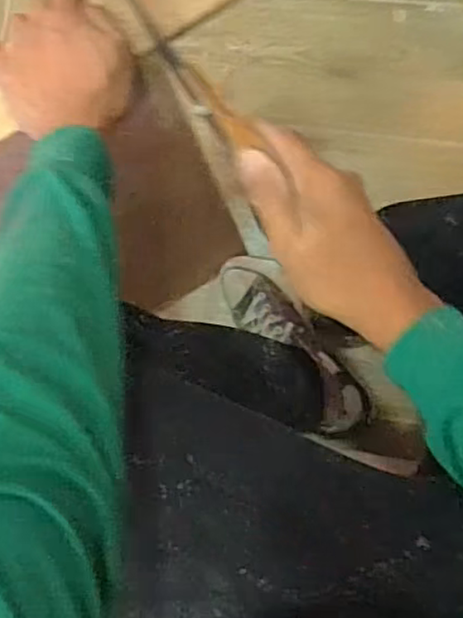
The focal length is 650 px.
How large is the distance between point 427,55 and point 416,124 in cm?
9.6

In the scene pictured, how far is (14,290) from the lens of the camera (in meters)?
0.383

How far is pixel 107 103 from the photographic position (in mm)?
509

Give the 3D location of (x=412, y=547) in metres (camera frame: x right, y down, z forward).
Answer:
(0.120, 0.161, 0.442)

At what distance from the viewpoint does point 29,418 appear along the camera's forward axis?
32.9 centimetres

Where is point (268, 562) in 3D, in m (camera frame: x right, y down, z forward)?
(0.025, 0.179, 0.455)

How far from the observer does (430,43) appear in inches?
38.08

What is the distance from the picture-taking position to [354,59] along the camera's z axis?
3.299 feet

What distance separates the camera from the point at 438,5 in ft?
3.157

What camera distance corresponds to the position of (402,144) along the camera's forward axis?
1011 mm

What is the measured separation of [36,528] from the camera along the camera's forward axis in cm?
28.6

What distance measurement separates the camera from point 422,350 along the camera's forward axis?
40.6 cm

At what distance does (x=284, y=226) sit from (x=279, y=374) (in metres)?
0.352

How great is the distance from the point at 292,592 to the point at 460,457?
151mm

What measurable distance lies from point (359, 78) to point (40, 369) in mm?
816

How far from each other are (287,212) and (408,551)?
240 millimetres

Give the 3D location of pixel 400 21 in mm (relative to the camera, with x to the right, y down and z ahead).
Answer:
(243, -421, 978)
